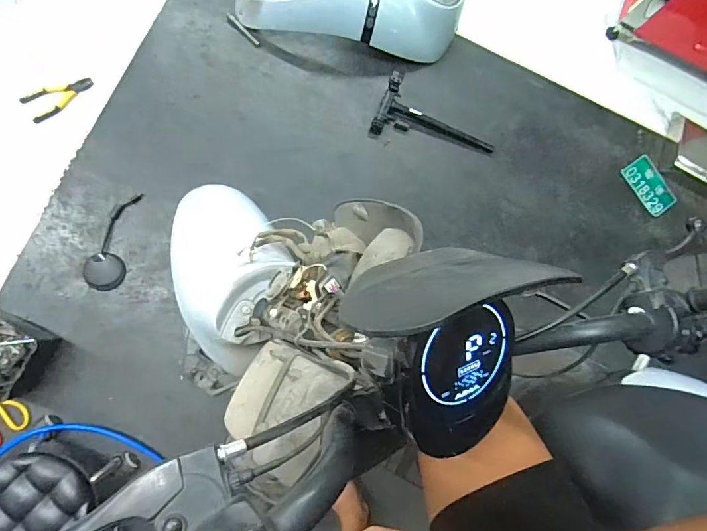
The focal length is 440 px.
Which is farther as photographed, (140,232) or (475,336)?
(140,232)

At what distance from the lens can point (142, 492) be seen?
223 mm

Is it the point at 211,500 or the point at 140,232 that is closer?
the point at 211,500

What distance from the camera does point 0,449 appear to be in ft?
3.615

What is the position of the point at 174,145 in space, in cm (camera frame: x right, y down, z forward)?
(-52.6, -35.1, 129.8)

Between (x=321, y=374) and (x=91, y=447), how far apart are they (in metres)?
0.989

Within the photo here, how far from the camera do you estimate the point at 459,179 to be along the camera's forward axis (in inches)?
55.43

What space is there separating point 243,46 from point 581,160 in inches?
44.13

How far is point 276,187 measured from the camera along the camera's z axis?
1.386m

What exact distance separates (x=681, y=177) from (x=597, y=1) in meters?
0.669

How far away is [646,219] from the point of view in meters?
1.458

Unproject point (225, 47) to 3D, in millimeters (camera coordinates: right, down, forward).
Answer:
(-391, -668, 1357)

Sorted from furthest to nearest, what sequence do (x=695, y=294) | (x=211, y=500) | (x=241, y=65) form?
1. (x=241, y=65)
2. (x=695, y=294)
3. (x=211, y=500)

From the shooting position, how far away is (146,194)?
50.31 inches

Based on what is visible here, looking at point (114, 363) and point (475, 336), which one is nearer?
point (475, 336)

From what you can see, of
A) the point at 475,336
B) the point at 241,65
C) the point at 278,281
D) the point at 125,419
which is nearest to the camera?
the point at 475,336

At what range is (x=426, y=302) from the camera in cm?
28.0

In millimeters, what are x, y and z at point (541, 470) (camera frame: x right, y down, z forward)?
(189, 206, 445)

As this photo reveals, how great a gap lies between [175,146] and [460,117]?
0.878 meters

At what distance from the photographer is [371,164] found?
4.562ft

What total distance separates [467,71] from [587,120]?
1.345 feet

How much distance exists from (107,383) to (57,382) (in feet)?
0.397

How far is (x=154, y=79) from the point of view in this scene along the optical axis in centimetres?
130.2
